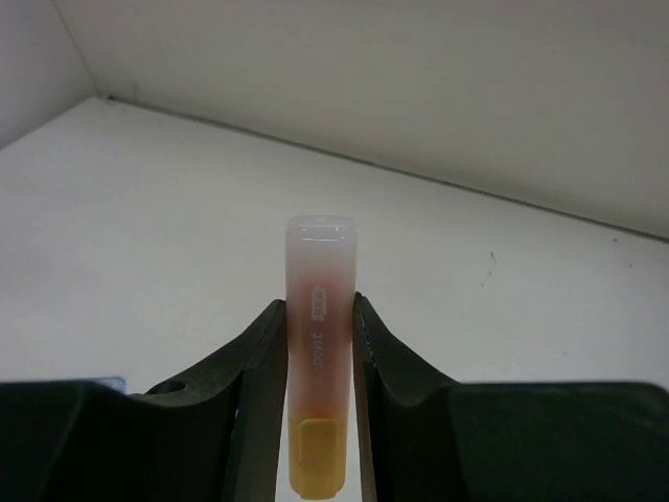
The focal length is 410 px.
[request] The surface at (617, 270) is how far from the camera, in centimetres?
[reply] 51.9
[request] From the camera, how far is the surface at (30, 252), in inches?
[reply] 21.8
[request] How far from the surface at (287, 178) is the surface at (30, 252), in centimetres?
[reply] 37.1
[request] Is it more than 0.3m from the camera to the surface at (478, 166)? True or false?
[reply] True
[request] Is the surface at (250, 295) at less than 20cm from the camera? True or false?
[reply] False
